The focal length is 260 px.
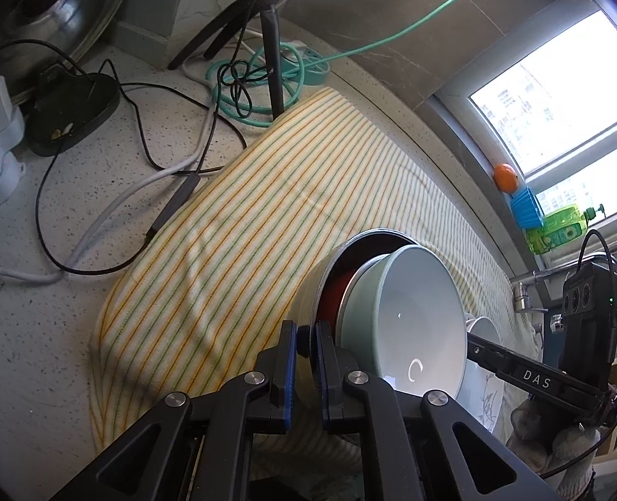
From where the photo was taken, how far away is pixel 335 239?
246 millimetres

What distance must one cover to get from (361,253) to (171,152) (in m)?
0.212

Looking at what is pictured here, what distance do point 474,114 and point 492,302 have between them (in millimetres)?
445

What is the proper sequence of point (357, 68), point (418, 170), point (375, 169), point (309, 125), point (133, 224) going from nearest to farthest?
point (133, 224)
point (309, 125)
point (375, 169)
point (418, 170)
point (357, 68)

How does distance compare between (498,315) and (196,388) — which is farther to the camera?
(498,315)

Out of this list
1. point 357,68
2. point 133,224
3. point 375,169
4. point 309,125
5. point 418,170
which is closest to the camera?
point 133,224

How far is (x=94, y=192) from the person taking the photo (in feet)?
0.566

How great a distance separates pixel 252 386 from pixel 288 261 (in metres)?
0.145

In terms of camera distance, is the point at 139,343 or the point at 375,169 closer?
the point at 139,343

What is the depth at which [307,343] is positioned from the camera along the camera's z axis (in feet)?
0.381

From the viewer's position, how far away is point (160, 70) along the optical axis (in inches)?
9.72

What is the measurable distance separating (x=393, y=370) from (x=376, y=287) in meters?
0.066

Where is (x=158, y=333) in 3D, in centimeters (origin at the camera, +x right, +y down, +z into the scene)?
(-10.3, 5.6, 14.8)

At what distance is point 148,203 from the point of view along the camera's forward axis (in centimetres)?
19.9

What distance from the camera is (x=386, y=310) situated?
0.500 feet

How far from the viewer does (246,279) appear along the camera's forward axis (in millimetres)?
191

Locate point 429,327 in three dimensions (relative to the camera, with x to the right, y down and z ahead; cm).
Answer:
(8.8, 5.5, 16.6)

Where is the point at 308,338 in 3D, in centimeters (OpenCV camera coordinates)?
(0.0, 4.2, 11.6)

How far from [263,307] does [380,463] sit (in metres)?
0.157

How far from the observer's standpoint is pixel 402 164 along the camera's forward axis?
1.182 ft

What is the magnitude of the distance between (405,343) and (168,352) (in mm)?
161

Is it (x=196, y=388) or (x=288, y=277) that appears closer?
(x=196, y=388)

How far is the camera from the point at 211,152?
0.248 metres
